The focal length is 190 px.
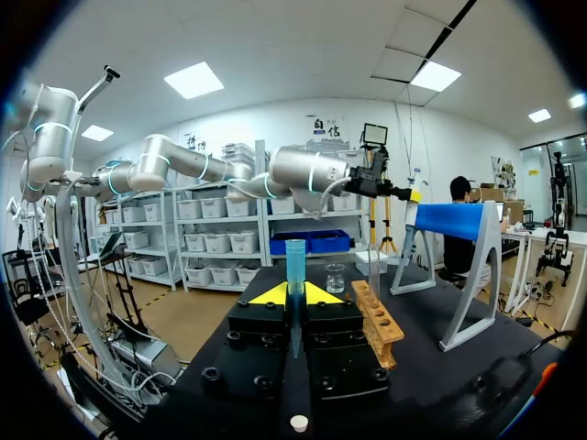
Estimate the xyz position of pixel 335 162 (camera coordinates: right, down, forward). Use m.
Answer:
(0.088, -0.119, 0.433)

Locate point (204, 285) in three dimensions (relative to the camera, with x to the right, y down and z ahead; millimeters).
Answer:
(-1158, 900, 2117)

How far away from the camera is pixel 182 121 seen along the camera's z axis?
103.68 inches

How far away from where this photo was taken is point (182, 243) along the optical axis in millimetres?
2482

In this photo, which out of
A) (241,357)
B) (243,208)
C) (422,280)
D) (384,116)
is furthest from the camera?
(384,116)

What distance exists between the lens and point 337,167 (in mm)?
428

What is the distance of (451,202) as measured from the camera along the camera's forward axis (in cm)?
243.7

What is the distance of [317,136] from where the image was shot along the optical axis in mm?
2524

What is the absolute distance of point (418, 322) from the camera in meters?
0.33

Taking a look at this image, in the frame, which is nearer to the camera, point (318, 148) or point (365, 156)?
point (365, 156)

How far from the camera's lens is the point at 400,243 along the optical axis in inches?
97.85

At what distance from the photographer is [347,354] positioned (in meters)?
0.06

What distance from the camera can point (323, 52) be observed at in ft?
4.92

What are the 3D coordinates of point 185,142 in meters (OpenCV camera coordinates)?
(-1.828, -1.171, 2.640)

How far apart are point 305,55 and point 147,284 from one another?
3757mm

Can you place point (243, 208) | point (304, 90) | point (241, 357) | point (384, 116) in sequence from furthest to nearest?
point (384, 116) > point (304, 90) > point (243, 208) > point (241, 357)

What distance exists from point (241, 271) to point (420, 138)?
3.22 m

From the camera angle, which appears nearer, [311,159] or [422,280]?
[311,159]

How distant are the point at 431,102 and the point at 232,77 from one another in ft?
9.86

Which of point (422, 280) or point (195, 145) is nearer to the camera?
point (422, 280)

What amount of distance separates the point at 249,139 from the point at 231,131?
1.088 ft

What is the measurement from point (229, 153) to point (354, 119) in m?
1.79

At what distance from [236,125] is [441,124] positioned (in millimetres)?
3440
